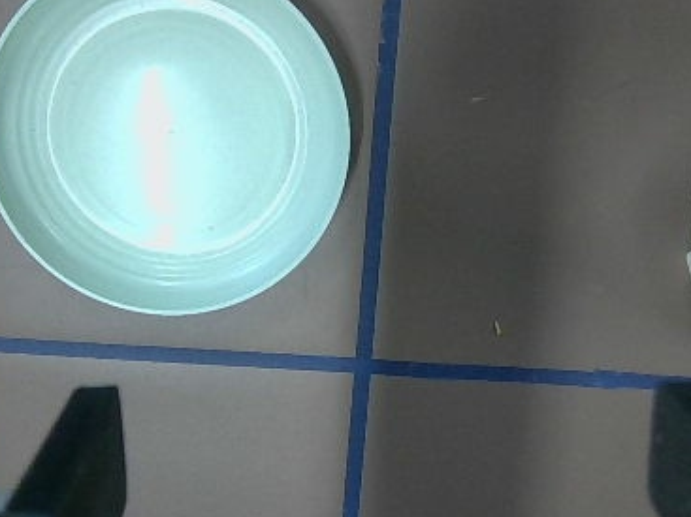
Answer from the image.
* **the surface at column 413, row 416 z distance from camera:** 0.528 meters
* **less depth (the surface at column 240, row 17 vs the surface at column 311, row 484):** the surface at column 240, row 17
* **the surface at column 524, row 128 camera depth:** 0.487 meters
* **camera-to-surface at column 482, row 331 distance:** 0.516 meters
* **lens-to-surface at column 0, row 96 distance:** 0.468 meters
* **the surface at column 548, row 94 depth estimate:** 0.483 meters
